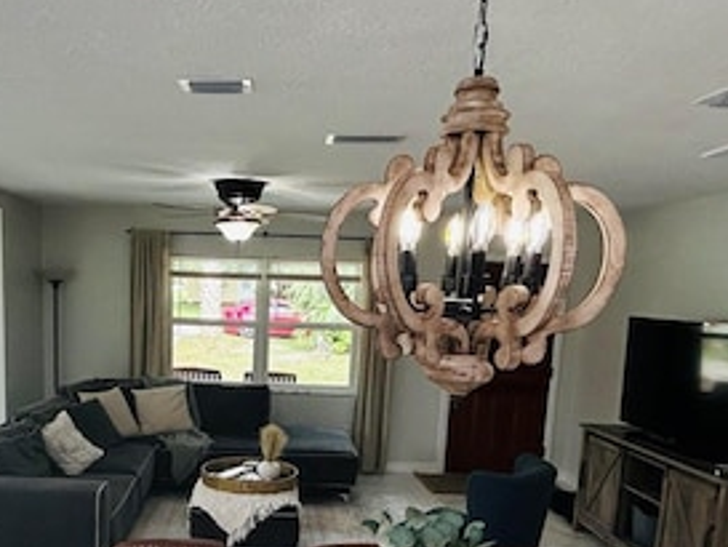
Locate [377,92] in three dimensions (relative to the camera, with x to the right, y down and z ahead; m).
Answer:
(0.01, -0.62, 2.68)

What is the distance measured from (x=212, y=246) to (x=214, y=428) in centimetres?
179

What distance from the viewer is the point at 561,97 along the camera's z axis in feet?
9.19

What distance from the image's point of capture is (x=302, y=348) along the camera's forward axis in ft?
22.9

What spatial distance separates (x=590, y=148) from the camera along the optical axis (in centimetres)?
374

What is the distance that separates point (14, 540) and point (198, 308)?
3.79m

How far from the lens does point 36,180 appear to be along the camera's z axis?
4.92 meters

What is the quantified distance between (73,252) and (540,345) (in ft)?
20.6

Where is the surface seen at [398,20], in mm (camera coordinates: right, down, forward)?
(59, -640, 2006)

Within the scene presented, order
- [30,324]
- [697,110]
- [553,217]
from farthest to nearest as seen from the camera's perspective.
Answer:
[30,324]
[697,110]
[553,217]

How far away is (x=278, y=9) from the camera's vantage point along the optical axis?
190 centimetres

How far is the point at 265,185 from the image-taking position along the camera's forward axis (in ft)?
16.3

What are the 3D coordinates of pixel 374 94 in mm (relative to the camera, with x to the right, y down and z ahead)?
(1, -621, 2721)

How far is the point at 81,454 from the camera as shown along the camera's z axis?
4.42m

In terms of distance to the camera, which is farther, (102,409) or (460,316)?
(102,409)

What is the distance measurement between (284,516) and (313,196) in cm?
259

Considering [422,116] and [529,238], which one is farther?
[422,116]

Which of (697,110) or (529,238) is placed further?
(697,110)

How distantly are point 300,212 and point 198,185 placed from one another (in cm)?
173

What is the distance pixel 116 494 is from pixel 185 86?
258 cm

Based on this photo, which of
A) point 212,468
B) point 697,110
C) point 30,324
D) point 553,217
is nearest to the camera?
point 553,217

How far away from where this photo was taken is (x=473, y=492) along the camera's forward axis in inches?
141

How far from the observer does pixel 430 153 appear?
4.07ft
